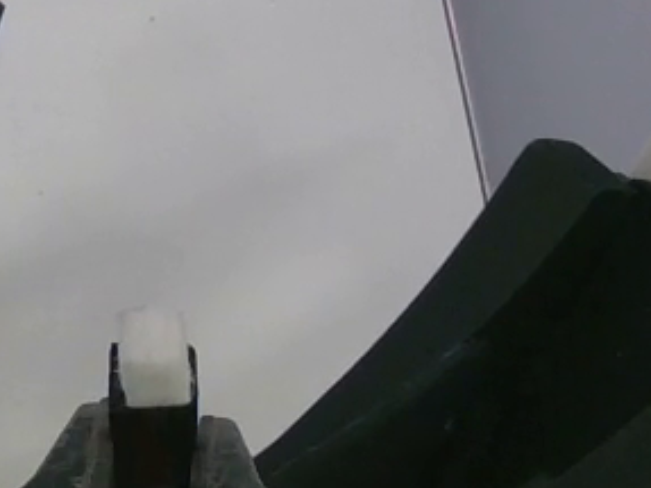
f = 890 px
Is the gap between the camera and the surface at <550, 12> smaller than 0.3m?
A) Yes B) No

B

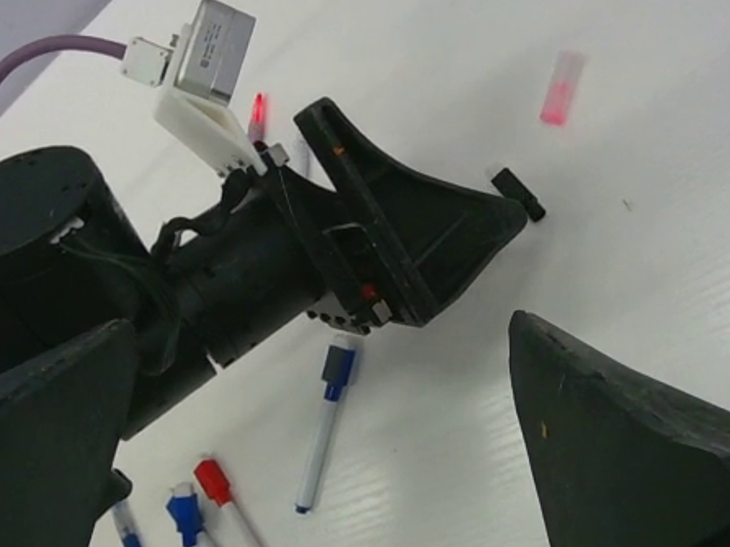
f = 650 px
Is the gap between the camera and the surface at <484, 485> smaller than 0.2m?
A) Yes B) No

B

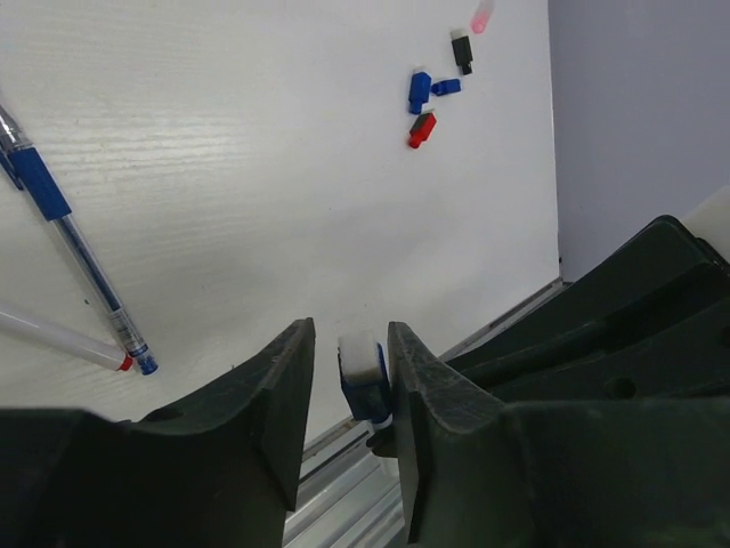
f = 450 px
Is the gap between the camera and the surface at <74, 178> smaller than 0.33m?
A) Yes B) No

A

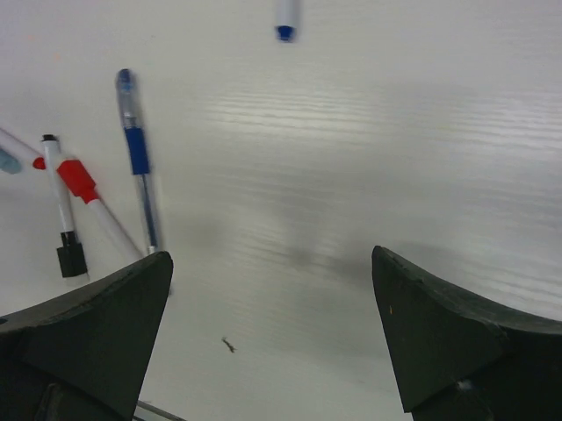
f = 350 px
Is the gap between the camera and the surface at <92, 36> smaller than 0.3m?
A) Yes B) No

A

